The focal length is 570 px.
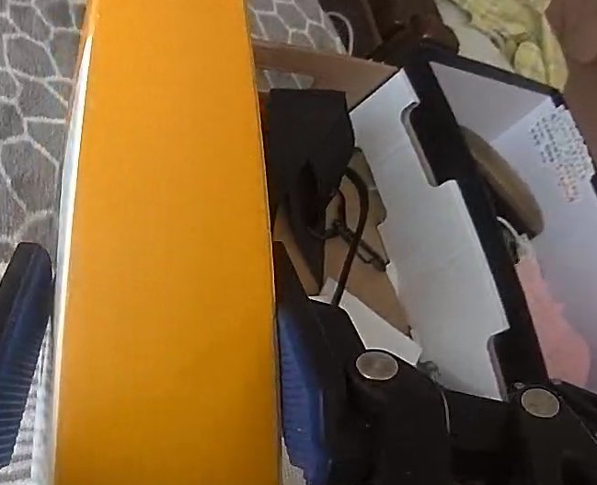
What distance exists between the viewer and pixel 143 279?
3.88 inches

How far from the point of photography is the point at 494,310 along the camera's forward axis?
0.999 ft

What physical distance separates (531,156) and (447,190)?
0.382 metres

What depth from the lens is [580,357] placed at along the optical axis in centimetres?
53.6

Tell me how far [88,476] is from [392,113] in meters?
0.302

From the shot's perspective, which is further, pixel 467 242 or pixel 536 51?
pixel 536 51

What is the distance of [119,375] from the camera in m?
0.092

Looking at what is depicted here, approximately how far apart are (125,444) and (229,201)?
0.049 metres

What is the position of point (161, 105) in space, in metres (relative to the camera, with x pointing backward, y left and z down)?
(-0.110, 0.027, -0.028)

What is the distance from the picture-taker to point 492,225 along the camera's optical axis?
0.393 meters

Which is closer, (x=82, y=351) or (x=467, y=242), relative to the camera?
(x=82, y=351)

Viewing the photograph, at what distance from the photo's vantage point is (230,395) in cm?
9.7

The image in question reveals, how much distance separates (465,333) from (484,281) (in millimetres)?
32

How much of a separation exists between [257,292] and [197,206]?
0.020m

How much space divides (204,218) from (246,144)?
1.9cm

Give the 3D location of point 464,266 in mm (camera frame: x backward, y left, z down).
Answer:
(-319, -96, 17)

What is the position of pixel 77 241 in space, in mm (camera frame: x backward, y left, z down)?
(-96, 39, 1)

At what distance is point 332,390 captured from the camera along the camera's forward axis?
0.285 feet

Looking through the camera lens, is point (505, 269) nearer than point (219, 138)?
No

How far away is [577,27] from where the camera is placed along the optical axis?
4.479ft

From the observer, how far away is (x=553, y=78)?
840 mm

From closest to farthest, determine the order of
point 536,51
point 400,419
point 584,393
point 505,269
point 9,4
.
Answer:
point 400,419, point 9,4, point 584,393, point 505,269, point 536,51

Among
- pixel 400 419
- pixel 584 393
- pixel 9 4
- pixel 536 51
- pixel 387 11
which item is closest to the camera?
pixel 400 419
